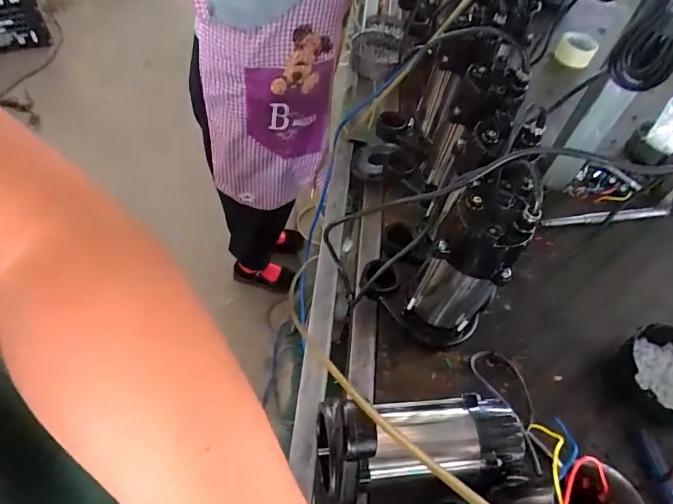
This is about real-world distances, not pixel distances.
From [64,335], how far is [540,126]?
1.744 feet

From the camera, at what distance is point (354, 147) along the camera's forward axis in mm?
908

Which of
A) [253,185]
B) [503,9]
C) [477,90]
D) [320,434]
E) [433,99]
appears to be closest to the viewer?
[320,434]

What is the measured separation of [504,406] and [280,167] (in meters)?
0.701

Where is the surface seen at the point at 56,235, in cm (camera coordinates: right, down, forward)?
(-12.3, -0.7, 19.8)

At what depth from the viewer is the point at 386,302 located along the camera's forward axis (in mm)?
638

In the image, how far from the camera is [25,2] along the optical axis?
1929mm

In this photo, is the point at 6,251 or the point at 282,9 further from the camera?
the point at 282,9

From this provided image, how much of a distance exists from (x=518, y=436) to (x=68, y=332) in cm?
50.1

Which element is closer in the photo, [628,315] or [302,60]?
[628,315]

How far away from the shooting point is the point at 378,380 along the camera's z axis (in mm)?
636

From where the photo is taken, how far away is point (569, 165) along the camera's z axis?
0.848 metres

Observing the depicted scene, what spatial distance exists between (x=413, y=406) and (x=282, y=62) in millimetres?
652

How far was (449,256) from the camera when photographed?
0.504 meters

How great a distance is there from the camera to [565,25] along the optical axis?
1.283 m

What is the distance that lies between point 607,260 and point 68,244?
2.782 feet

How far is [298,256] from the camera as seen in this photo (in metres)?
1.683

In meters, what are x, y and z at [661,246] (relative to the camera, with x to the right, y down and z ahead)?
(0.586, -0.011, 0.814)

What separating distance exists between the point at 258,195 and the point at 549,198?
2.148 ft

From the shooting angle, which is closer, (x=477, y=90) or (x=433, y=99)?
(x=477, y=90)

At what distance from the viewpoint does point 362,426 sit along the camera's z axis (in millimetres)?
442

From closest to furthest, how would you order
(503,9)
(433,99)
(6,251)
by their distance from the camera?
1. (6,251)
2. (503,9)
3. (433,99)

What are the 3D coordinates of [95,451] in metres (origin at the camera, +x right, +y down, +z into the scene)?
(-0.111, 0.092, 0.209)
